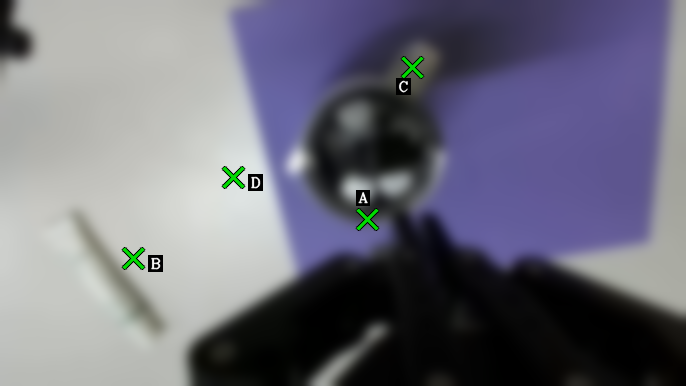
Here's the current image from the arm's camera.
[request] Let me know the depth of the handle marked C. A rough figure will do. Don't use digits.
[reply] Nine inches
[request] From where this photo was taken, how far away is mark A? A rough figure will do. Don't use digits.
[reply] Ten inches
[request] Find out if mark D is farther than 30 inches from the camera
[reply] No
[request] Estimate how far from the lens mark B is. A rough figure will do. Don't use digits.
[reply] Fourteen inches
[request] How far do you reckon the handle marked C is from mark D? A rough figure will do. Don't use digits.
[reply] Seven inches
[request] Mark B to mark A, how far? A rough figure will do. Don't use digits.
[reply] Nine inches
